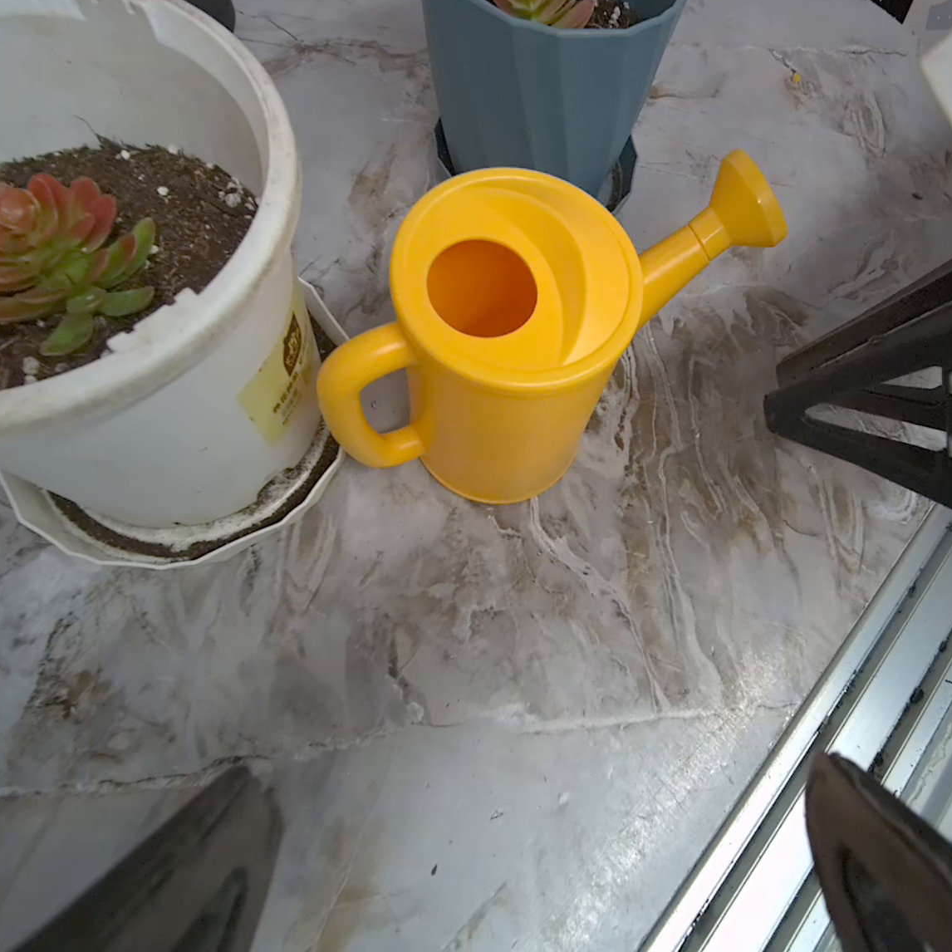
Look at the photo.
Query: How far away from the viewer does the blue-grey pot at pixel (542, 91) sit? Reply in plain English.
Result: The blue-grey pot at pixel (542, 91) has a depth from the camera of 10.4 inches.
Query: What about the yellow watering can at pixel (525, 289), within 11 inches of the jaw tips? Return a boolean.
Result: true
Query: Please report the up or down distance, in the wrist camera image, between the gripper's pointing line and the blue-grey pot at pixel (542, 91). Reply in plain English.
Result: The vertical component of the blue-grey pot at pixel (542, 91)'s offset from the gripper axis, in the wrist image, is 4.7 inches up.
